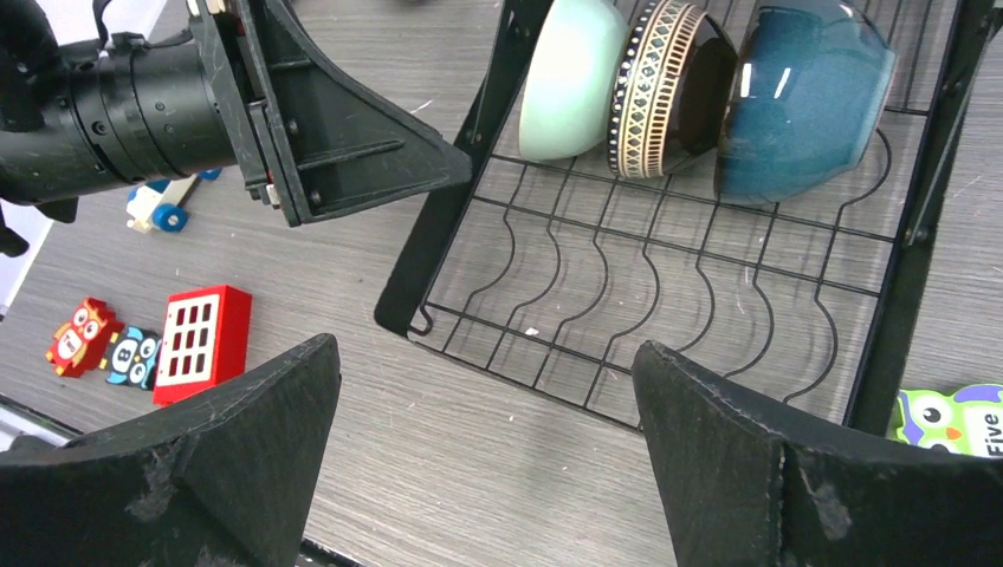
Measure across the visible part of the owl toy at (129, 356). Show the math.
Real span ≈ 5.2 cm
Endpoints: (125, 384), (135, 327)
Span in pixels = √((135 − 125)² + (384 − 327)²) = 58 px
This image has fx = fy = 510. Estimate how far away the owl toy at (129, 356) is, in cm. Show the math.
Depth = focal length × real span ÷ span in pixels = 510 × 5.2 ÷ 58 = 45.7 cm
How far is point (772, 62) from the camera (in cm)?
24.6
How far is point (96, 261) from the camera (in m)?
0.540
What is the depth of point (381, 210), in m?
0.448
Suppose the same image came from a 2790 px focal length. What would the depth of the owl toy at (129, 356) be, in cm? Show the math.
Depth = focal length × real span ÷ span in pixels = 2790 × 5.2 ÷ 58 = 250.1 cm
